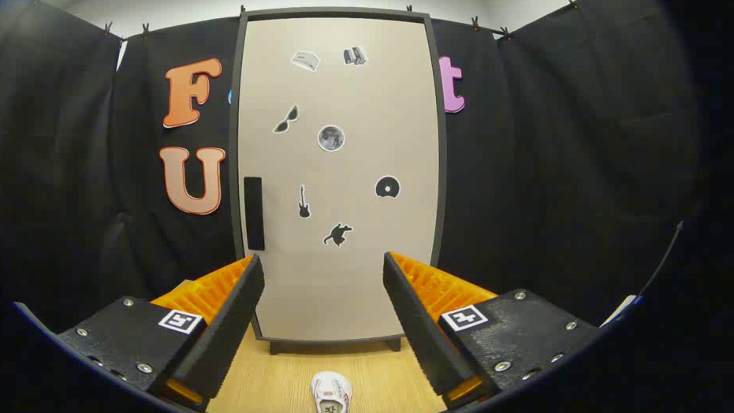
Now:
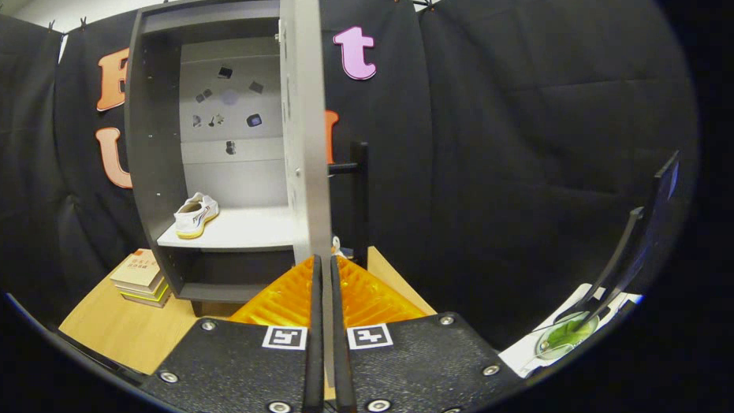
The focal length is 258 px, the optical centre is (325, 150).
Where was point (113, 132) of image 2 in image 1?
[182, 153]
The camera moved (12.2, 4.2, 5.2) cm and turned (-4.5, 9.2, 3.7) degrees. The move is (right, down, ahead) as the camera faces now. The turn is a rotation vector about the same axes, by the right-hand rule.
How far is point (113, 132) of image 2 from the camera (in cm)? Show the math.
In image 1: (182, 153)
Lens distortion: too large to triangulate
Estimated depth ≈ 78.6 cm
